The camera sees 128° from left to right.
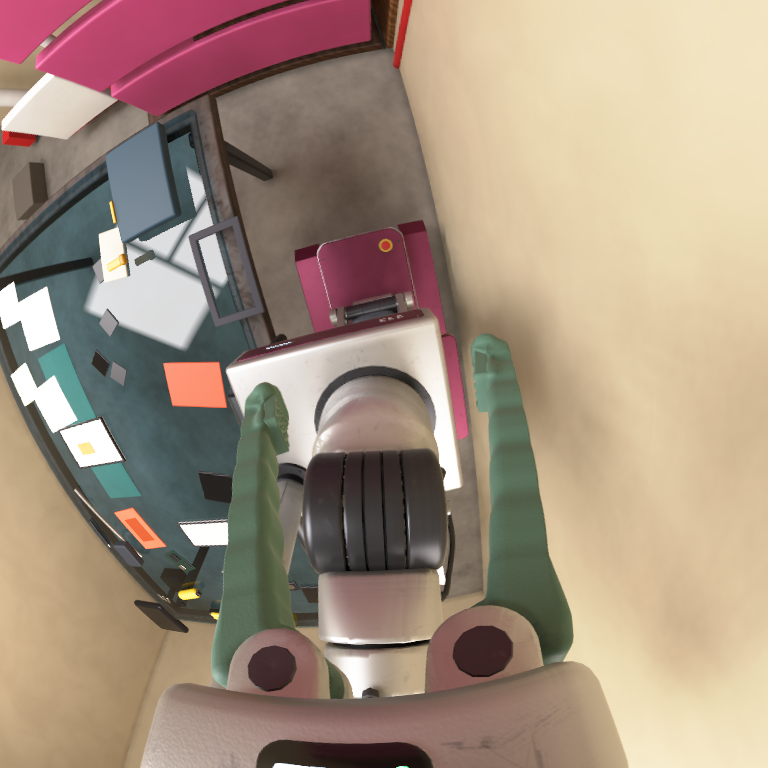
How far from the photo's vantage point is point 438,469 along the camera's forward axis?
278 millimetres

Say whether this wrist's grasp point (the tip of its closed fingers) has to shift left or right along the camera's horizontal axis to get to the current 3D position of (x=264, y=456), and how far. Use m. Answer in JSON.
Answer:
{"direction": "left", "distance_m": 0.039}

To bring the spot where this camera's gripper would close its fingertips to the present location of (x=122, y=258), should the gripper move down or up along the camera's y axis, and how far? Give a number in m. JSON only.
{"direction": "up", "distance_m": 0.299}

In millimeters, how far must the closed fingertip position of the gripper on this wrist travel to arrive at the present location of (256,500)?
96

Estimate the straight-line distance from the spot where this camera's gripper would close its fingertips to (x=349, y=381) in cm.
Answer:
26.8

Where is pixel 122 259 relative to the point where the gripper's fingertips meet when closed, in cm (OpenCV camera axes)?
(-62.4, -29.6, 44.9)

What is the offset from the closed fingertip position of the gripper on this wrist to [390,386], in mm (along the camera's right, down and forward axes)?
(12, 5, 237)

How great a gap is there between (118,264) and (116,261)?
0.010 m

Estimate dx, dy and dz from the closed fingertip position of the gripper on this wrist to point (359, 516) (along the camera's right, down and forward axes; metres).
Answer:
(-0.015, 0.105, 0.080)

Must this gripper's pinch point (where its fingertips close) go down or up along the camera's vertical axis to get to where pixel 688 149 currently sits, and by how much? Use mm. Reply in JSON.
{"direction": "up", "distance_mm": 205}

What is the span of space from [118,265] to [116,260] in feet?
0.047

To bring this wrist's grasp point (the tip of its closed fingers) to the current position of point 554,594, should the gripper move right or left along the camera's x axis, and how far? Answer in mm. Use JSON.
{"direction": "right", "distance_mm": 34}

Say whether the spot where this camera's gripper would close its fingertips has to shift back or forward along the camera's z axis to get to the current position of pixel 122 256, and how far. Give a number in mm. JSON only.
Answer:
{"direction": "forward", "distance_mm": 447}

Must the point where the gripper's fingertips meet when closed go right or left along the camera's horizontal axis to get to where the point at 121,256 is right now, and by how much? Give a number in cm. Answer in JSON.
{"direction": "left", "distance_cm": 62.6}

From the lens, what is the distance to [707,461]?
0.788ft

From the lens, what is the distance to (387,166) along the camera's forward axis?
127.5 centimetres

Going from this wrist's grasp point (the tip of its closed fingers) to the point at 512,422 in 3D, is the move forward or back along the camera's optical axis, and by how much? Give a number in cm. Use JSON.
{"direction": "back", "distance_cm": 7.5}

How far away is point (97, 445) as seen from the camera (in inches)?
35.57

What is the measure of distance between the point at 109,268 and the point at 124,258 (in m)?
0.058

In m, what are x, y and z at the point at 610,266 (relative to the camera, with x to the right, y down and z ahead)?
(0.294, -0.153, 0.363)
